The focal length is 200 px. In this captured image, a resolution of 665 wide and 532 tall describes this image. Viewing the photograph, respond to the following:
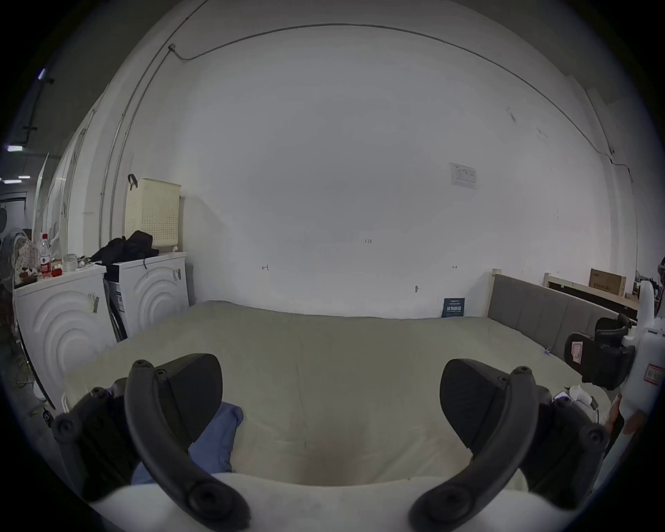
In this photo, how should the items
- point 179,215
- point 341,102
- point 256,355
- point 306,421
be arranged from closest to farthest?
point 306,421, point 256,355, point 341,102, point 179,215

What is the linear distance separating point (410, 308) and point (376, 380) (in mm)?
728

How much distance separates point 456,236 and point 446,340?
68.9cm

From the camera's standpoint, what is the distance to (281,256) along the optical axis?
119.4 centimetres

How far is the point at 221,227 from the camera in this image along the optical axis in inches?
46.89

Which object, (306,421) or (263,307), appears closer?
(306,421)

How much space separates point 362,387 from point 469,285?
1085 millimetres

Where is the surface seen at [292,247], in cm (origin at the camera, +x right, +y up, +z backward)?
(-24.4, 11.9, -118.3)

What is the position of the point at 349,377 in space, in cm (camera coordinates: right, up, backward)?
(5.6, -37.0, -59.2)

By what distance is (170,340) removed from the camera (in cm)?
62.4

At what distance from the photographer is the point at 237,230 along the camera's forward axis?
3.897 ft

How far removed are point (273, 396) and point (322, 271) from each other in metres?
0.81

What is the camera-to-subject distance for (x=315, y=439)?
34.1 cm

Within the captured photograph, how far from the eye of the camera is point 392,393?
20.03 inches

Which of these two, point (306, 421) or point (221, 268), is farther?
point (221, 268)

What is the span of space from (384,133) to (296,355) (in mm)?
1342

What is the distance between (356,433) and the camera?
1.190ft

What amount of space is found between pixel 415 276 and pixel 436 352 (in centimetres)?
55.0

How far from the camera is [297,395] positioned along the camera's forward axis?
0.49 meters

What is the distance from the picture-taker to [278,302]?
4.037ft

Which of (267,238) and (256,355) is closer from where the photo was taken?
(256,355)

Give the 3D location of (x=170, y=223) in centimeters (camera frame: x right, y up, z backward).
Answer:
(-113.0, 30.2, -104.1)

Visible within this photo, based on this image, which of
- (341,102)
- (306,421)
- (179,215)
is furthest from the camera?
(179,215)
